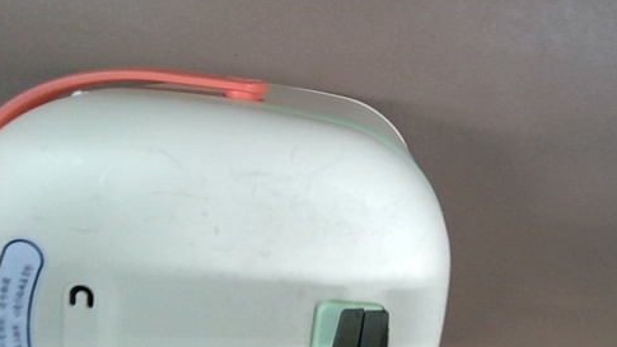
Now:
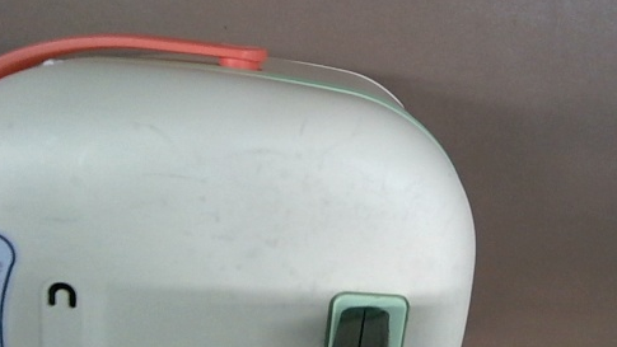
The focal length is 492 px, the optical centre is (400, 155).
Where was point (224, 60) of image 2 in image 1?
[230, 92]
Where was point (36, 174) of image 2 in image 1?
[65, 194]
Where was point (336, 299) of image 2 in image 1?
[321, 306]
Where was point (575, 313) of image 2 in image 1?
[564, 330]
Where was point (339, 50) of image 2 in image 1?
[339, 77]
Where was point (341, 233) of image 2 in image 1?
[325, 250]
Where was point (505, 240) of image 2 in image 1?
[496, 259]
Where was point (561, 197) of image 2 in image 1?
[550, 218]
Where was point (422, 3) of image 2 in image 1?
[418, 34]
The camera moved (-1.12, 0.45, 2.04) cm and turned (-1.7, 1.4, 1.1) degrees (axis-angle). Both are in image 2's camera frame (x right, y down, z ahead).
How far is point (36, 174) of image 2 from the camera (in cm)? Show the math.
Same point in image 1: (65, 194)
Lens distortion: small
With the camera's turn undone = (65, 194) rotated by (1.7, -1.4, -1.1) degrees = (49, 187)
Shift in x = 49 − 36 = 13 px
Pixels from centre = 49 − 400 = -351 px
Depth = (focal length × move right − pixels from centre × move ahead) ÷ shift = (492 × (-1.12) − (-351) × 2.04) ÷ 13 = (-551.04 − (-716.04)) ÷ 13 = 165 ÷ 13 = 12.7 cm
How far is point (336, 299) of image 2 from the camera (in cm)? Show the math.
Same point in image 1: (321, 306)
Lens distortion: small
With the camera's turn undone = (321, 306) rotated by (1.7, -1.4, -1.1) degrees = (312, 292)
Shift in x = 312 − 336 = -24 px
Pixels from centre = 312 − 400 = -88 px
Depth = (focal length × move right − pixels from centre × move ahead) ÷ shift = (492 × (-1.12) − (-88) × 2.04) ÷ (-24) = (-551.04 − (-179.52)) ÷ (-24) = -371.52 ÷ (-24) = 15.5 cm
